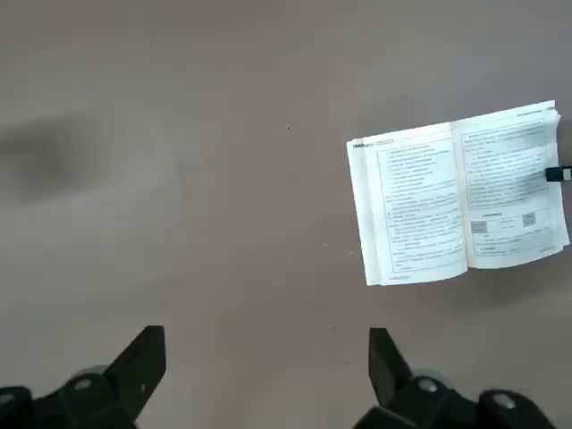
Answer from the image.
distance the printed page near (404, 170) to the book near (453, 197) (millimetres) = 91
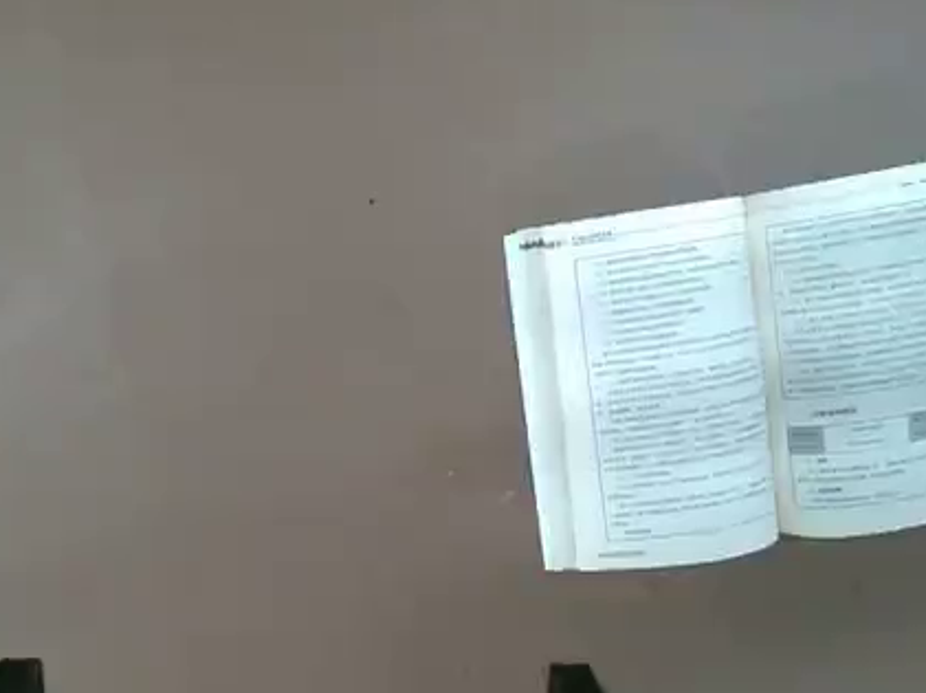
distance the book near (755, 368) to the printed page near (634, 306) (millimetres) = 99
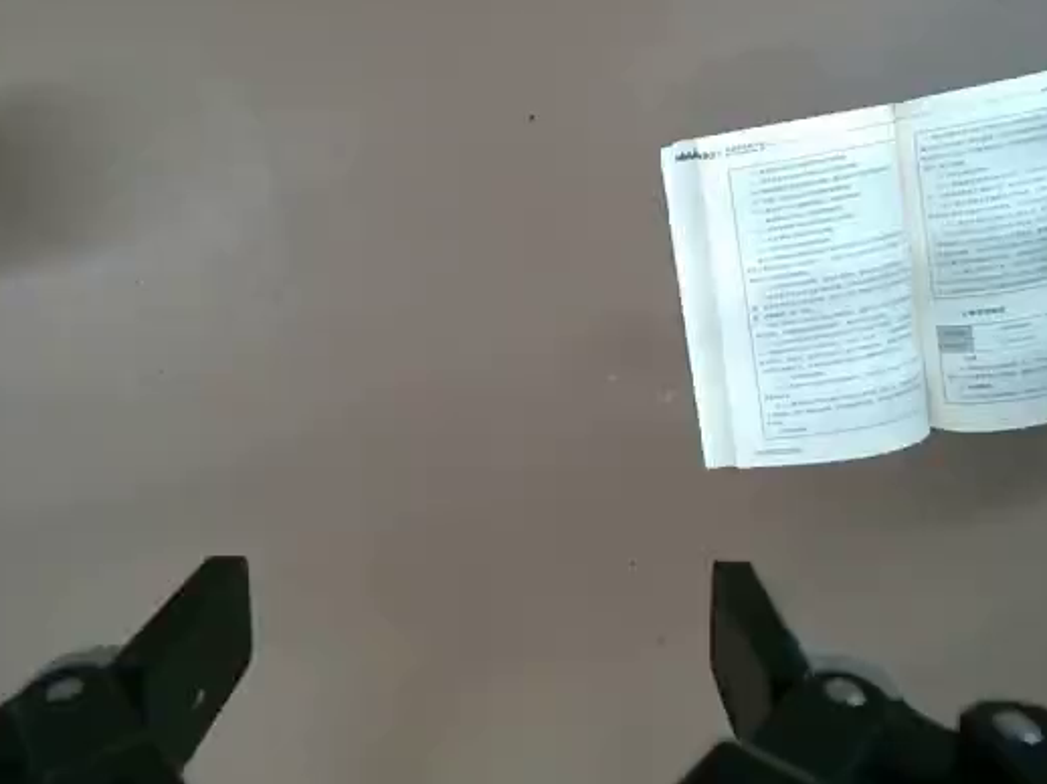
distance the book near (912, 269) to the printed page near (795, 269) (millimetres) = 95
